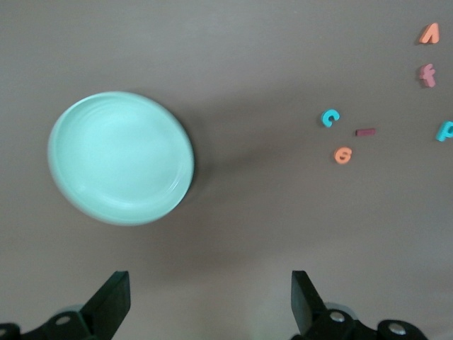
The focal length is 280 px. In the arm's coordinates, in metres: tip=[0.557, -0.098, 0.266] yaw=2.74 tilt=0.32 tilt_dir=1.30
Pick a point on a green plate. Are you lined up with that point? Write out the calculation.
Green plate: pixel (120, 159)
Where the gripper would land: (213, 143)
Error right in the image ≈ -0.137 m
Error up in the image ≈ -0.016 m
Image right, in the arm's axes = (cos(yaw), sin(yaw)) = (cos(2.74), sin(2.74)) = (-0.920, 0.391)
Image up, in the arm's axes = (-sin(yaw), cos(yaw)) = (-0.391, -0.920)
Move = error right * image right + error up * image up = -0.137 * (-0.920, 0.391) + (-0.016) * (-0.391, -0.920) = (0.132, -0.039) m
Goal = tip + move = (0.557, -0.098) + (0.132, -0.039) = (0.689, -0.137) m
Length of the move = sqrt(0.132^2 + (-0.039)^2) = 0.138 m
Lined up (within 0.02 m)? 0.138 >= 0.02, so no
